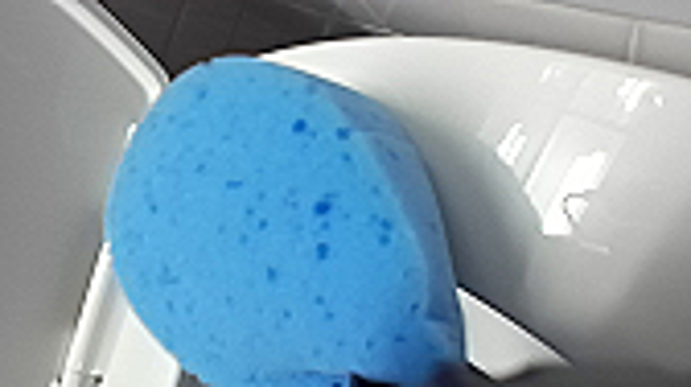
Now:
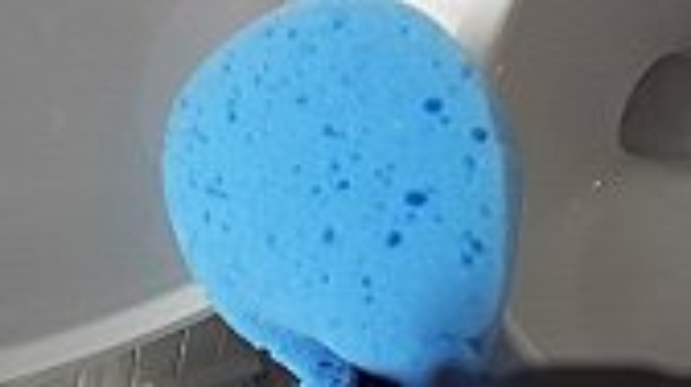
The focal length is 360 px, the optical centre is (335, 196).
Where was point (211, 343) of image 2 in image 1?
out of view
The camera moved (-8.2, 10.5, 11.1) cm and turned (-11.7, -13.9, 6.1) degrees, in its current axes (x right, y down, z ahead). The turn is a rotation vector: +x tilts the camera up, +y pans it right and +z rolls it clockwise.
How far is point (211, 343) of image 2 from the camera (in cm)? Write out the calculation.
Same point in image 1: out of view, so can't triangulate
Depth by eye ≈ 73.4 cm
